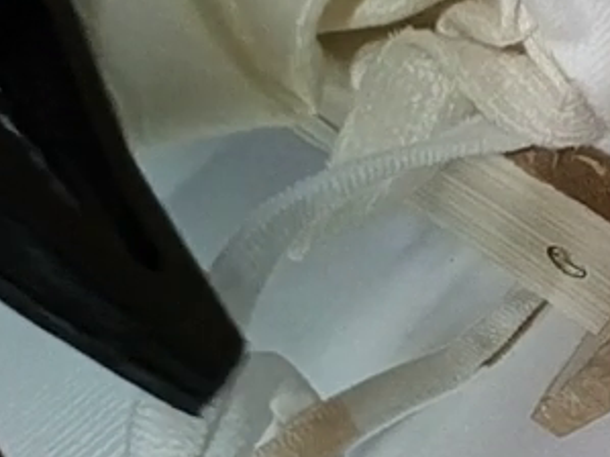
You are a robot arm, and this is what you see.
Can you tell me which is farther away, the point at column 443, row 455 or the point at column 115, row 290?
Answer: Seen from the camera, of the point at column 443, row 455 and the point at column 115, row 290 the further one is the point at column 443, row 455.
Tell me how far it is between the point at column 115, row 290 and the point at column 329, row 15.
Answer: The point at column 329, row 15 lies at a distance from the point at column 115, row 290 of about 77 millimetres.
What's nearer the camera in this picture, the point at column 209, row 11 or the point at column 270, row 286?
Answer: Comparing the point at column 209, row 11 with the point at column 270, row 286, the nearer to the camera is the point at column 209, row 11.
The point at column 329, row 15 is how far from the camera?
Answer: The estimated depth of the point at column 329, row 15 from the camera is 130 millimetres.
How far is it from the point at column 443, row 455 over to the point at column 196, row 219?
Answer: In the real scene, the point at column 443, row 455 and the point at column 196, row 219 are separated by 131 millimetres, point to point.
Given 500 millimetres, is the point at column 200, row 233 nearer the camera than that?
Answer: Yes
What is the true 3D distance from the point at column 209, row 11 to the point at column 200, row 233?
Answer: The point at column 209, row 11 and the point at column 200, row 233 are 142 millimetres apart.
